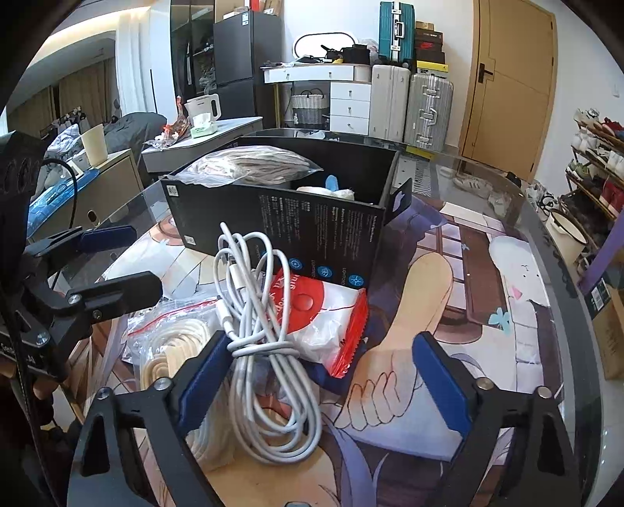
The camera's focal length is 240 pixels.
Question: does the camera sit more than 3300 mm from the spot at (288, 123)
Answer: No

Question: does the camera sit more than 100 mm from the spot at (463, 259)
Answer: Yes

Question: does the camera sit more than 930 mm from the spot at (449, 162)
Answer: No

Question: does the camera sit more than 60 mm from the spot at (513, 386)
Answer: Yes

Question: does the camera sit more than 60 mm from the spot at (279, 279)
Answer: Yes

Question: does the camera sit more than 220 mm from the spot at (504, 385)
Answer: No

